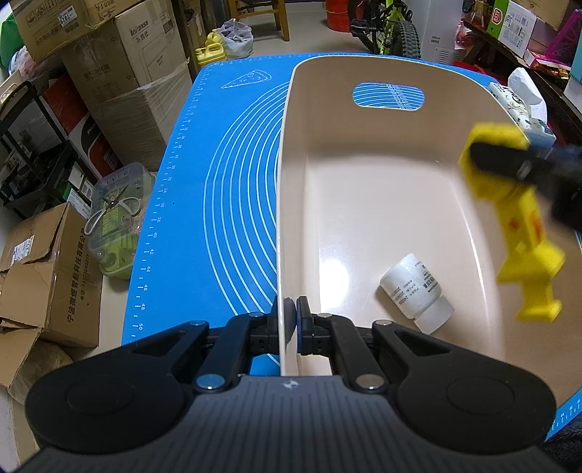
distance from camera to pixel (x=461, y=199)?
From the viewpoint of this photo, pixel (x=461, y=199) is 26.2 centimeters away.
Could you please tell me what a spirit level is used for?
A spirit level is used to check whether a surface is perfectly horizontal or vertical.
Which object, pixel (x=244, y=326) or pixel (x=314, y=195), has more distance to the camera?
For pixel (x=244, y=326) versus pixel (x=314, y=195), the deeper object is pixel (x=314, y=195).
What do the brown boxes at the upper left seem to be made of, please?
They seem to be made of cardboard.
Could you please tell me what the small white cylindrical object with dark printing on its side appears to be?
It appears to be a small white container or bottle with a printed label.
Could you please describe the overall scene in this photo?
A black gripper reaches into a large beige bin that holds a small white cylindrical container, and a blurry yellow object appears on the right. The bin rests on a blue surface printed with white curved lines and markings. Cardboard boxes and other stored items fill the cluttered room around it.
